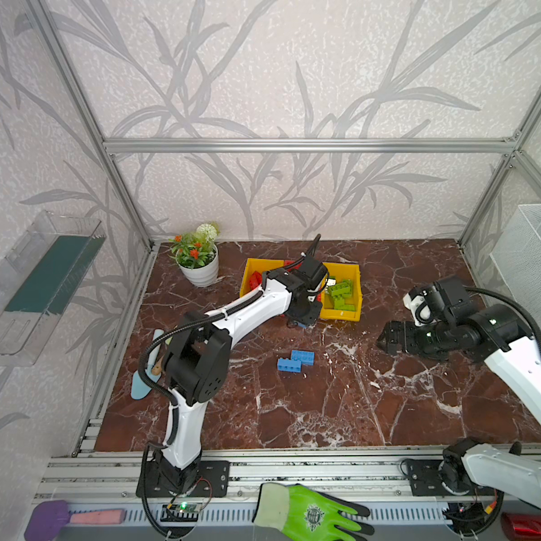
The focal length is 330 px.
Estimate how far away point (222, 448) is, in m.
0.80
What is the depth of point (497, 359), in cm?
47.8
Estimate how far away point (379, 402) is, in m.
0.86
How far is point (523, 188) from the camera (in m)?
0.97
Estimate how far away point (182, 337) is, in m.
0.52
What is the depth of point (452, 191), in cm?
111.5
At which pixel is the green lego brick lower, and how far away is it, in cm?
(341, 291), 104.1 cm
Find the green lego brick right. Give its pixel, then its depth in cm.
(339, 304), 102.4 cm
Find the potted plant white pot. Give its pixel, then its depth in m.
(205, 276), 1.049 m
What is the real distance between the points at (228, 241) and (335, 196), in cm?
42.6
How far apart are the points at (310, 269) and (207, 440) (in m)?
0.49
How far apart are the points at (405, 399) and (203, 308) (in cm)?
64.4
